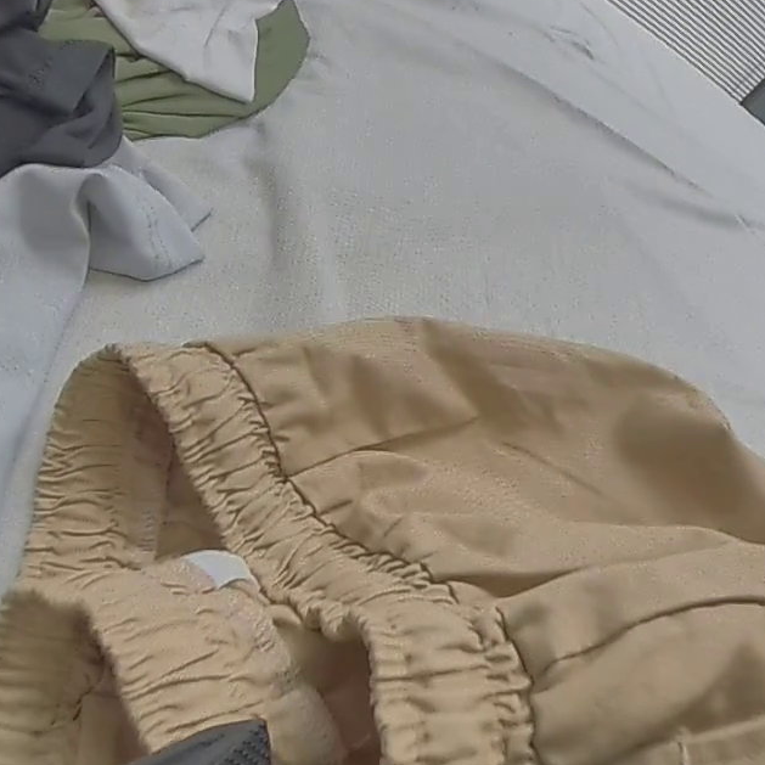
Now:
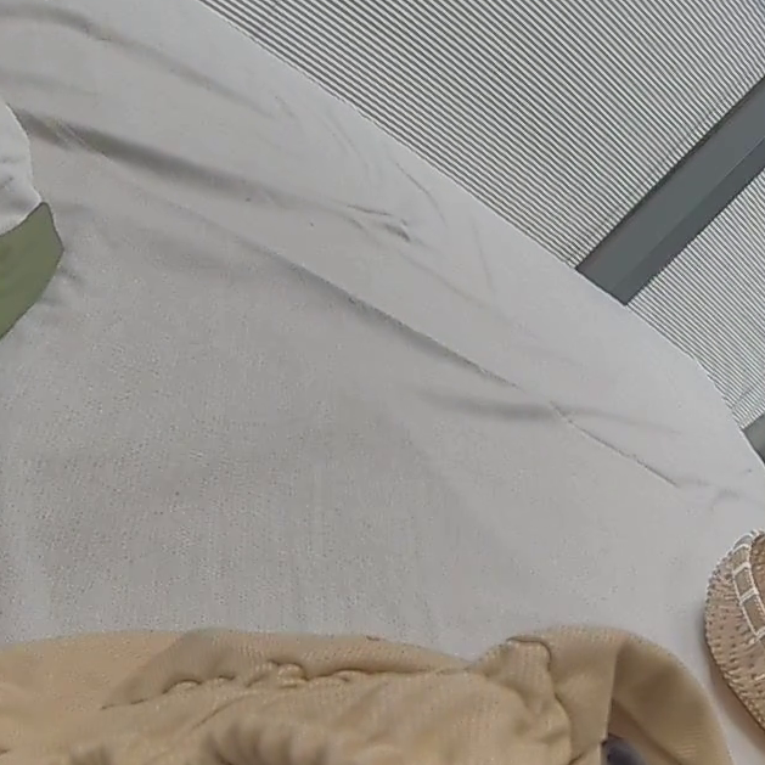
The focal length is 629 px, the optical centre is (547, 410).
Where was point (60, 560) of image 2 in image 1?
[356, 274]
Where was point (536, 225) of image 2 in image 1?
[697, 62]
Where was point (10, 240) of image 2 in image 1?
[269, 21]
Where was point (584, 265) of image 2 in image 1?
[746, 102]
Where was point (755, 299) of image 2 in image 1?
out of view
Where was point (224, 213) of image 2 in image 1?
[436, 19]
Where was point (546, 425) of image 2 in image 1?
[733, 233]
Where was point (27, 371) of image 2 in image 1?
[302, 128]
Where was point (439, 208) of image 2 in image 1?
[611, 36]
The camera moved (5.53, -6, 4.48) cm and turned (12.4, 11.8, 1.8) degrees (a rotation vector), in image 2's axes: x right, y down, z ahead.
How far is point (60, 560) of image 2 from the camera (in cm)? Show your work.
In image 1: (356, 274)
Lens distortion: too large to triangulate
Depth ≈ 21.1 cm
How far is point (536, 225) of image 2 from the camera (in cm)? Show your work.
In image 1: (697, 62)
Lens distortion: too large to triangulate
Depth ≈ 141.0 cm
